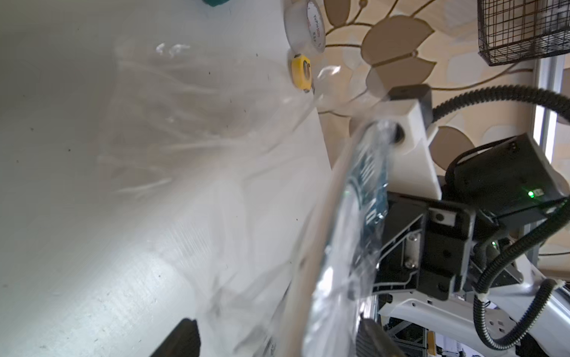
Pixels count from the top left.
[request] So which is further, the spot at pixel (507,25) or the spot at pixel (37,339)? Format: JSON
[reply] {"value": "spot at pixel (507,25)"}
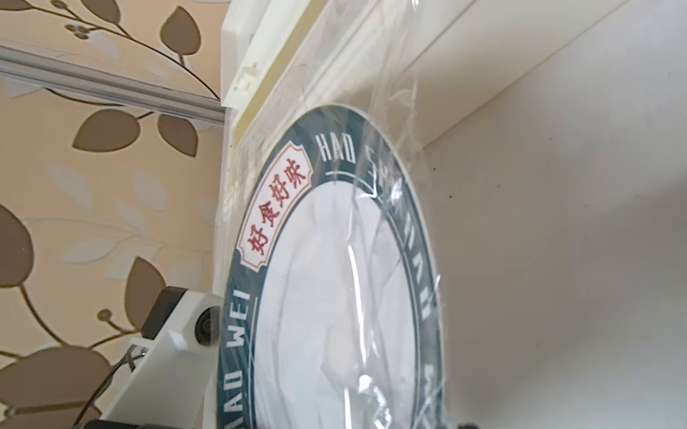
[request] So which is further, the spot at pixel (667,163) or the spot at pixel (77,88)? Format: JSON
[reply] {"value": "spot at pixel (77,88)"}
